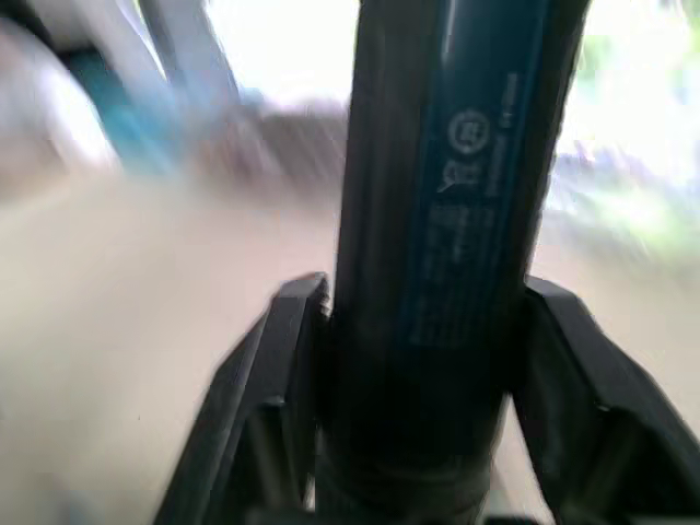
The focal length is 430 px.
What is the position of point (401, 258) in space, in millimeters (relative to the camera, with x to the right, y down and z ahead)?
(8, 0, 64)

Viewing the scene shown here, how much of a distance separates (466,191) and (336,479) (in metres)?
0.06

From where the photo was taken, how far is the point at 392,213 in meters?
0.06

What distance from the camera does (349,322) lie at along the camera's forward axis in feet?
0.24

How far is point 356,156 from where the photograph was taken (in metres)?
0.07

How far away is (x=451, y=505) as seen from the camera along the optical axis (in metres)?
0.08

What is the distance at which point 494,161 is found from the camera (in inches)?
2.37

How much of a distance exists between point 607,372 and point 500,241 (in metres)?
0.02

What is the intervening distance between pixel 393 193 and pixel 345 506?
59mm

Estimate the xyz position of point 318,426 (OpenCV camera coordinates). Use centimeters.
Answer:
(-0.6, 3.3, 8.3)

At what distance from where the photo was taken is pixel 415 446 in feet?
0.25

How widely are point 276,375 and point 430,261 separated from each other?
2.8cm

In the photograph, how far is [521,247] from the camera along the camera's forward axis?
0.07m

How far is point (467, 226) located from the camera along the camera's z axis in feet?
0.20

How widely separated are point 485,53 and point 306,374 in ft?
0.18

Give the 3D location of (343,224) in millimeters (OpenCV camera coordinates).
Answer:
(-1, -6, 73)

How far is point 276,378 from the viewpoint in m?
0.06

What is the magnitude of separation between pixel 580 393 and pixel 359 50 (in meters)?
0.06
